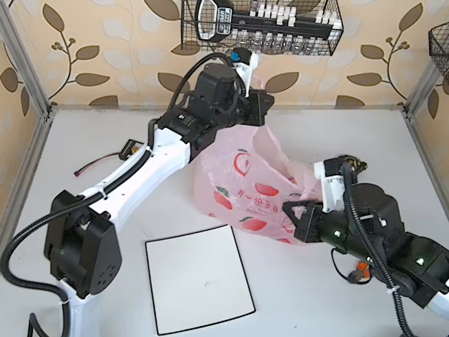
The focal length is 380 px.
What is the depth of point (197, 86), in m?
0.637
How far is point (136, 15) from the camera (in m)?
1.019
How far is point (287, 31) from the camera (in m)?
0.855
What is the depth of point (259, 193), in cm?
86.5
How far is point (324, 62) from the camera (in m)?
1.136
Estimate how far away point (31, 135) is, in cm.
123.0
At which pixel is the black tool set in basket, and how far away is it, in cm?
(260, 27), 86.7 cm
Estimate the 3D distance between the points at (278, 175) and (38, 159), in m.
0.719
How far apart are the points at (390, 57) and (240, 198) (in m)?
0.646
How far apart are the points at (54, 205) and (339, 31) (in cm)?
68.7
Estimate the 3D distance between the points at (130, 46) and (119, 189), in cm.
67.4
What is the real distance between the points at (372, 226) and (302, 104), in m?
0.767
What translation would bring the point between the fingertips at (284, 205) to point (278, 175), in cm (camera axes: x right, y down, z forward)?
-0.2, -5.3, 5.4
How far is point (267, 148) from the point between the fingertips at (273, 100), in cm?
11.0
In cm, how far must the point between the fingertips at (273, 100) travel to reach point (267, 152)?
11.9
